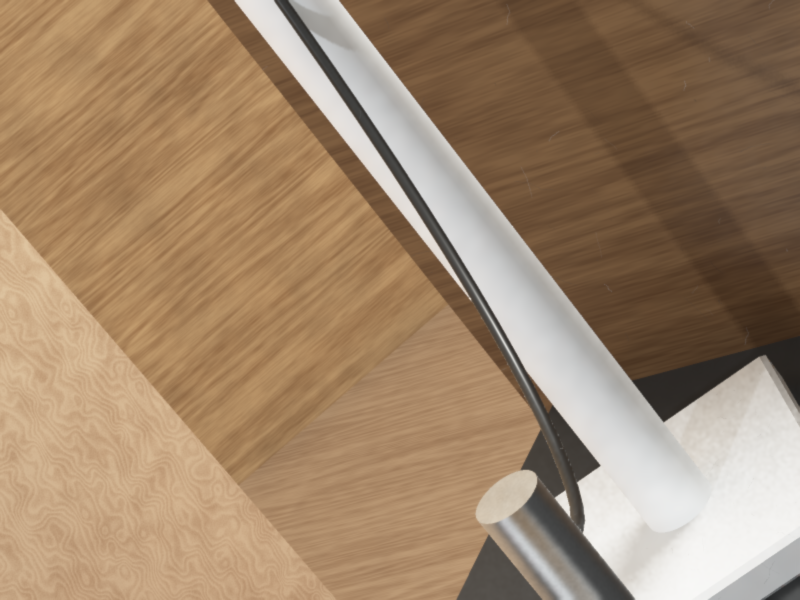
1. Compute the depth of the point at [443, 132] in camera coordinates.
1064 millimetres
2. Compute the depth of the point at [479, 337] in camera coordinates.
1130 millimetres
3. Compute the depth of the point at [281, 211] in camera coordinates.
3080 millimetres
